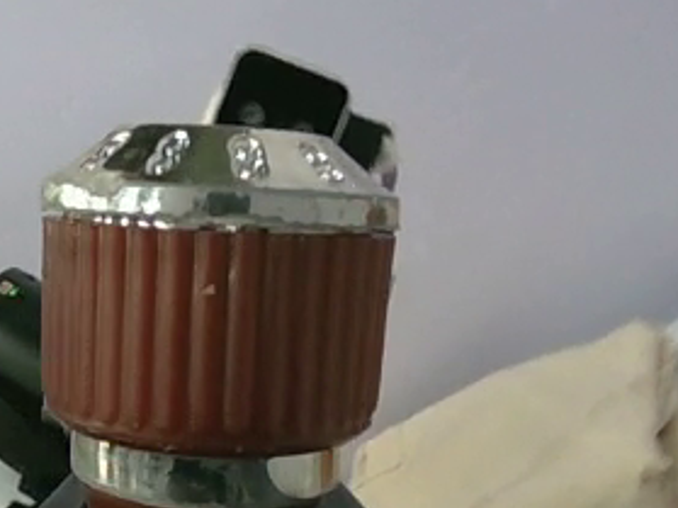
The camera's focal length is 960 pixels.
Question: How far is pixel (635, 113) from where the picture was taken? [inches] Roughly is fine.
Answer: 34 inches

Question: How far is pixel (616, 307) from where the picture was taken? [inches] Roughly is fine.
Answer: 35 inches

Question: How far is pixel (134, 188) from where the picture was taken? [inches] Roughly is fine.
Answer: 4 inches

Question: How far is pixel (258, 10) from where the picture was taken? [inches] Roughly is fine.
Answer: 30 inches

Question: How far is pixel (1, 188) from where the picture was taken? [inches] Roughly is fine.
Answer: 29 inches

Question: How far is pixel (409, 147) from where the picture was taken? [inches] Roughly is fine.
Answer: 32 inches

